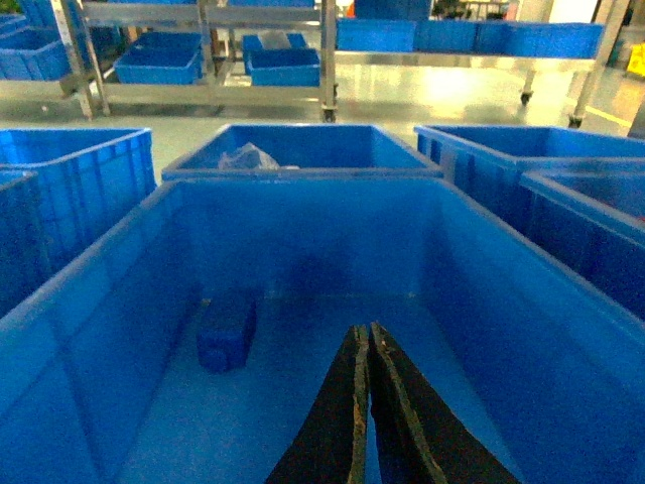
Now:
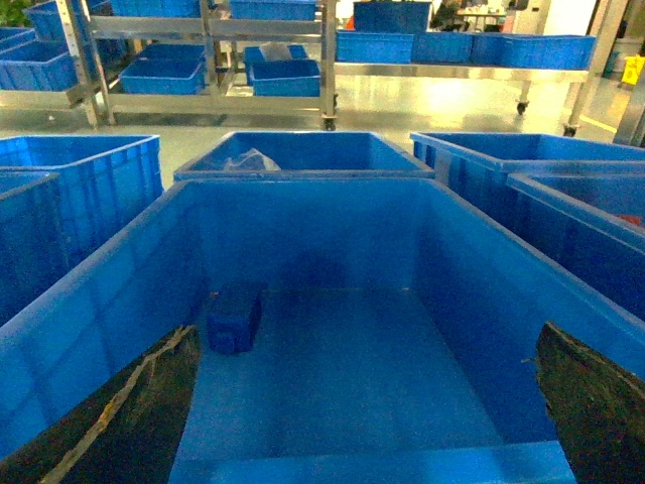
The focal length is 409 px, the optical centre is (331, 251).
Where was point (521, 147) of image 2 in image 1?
[531, 142]
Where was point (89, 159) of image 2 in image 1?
[73, 156]
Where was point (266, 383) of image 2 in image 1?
[261, 406]
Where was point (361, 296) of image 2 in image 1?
[363, 304]
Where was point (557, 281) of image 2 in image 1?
[596, 309]
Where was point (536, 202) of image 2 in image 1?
[554, 204]
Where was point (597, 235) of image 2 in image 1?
[626, 244]
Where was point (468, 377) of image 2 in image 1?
[481, 399]
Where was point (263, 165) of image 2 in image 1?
[260, 162]
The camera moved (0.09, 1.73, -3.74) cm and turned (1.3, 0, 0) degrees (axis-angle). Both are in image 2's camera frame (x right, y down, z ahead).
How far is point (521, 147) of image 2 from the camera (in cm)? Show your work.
Match in image 1: (531, 142)
Lens distortion: small
Without the rotation = (531, 142) rotated by (-1.3, 0, 0) degrees = (530, 152)
Parallax in x = 530 - 521 = 9 px, too small to triangulate
Depth ≈ 101.2 cm
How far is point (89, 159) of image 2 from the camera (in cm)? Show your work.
Match in image 1: (73, 156)
Lens distortion: small
Without the rotation = (73, 156) rotated by (-1.3, 0, 0) degrees = (74, 166)
Parallax in x = 74 - 89 = -15 px
Pixels from centre = 74 - 331 = -257 px
Depth = (focal length × move right - pixels from centre × move ahead) / parallax = (409 × 0.09 - (-257) × (-3.74)) / (-15) = (36.81 - 961.18) / (-15) = -924.37 / (-15) = 61.6 cm
